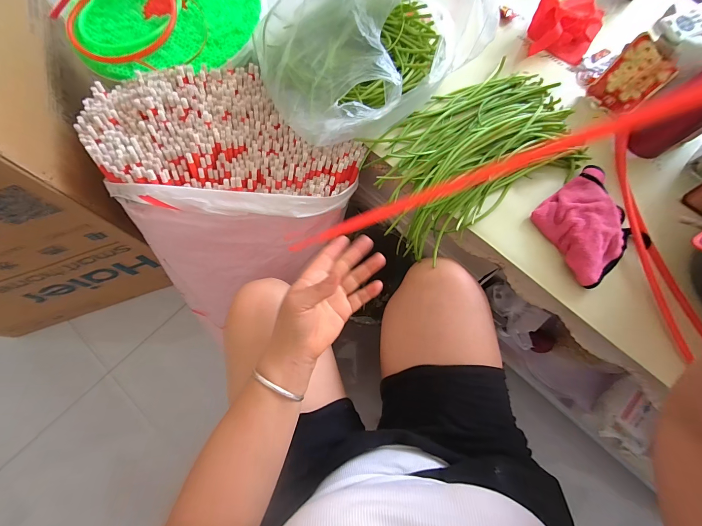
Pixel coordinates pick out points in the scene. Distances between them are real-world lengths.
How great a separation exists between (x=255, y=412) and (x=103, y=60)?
63.2 cm

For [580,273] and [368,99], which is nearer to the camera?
[580,273]

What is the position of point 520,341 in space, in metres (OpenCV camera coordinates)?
(0.362, 0.167, 0.653)

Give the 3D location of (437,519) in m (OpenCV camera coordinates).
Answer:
(0.072, 0.214, 0.255)

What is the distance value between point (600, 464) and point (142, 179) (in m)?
1.181

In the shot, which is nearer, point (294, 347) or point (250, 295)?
point (294, 347)

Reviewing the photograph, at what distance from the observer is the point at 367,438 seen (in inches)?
16.28

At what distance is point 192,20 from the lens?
21.78 inches

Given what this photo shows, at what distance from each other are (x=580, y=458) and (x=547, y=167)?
2.637 feet

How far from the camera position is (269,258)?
1.890ft

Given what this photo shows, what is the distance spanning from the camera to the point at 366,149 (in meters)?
0.518

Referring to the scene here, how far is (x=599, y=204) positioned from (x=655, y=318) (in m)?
0.179

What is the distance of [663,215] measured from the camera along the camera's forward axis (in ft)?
1.691

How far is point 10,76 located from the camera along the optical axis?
45.4cm

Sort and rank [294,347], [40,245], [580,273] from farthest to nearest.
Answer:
[40,245] > [580,273] > [294,347]

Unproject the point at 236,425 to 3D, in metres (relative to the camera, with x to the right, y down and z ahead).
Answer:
(-0.121, 0.172, 0.324)

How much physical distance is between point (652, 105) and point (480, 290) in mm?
421

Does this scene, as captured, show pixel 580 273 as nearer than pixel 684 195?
Yes

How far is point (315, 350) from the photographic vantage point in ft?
1.147

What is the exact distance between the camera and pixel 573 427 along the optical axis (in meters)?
0.832

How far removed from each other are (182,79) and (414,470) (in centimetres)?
67.4

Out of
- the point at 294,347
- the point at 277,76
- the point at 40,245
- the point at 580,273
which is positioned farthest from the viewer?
the point at 40,245

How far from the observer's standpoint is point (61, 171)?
0.509 metres
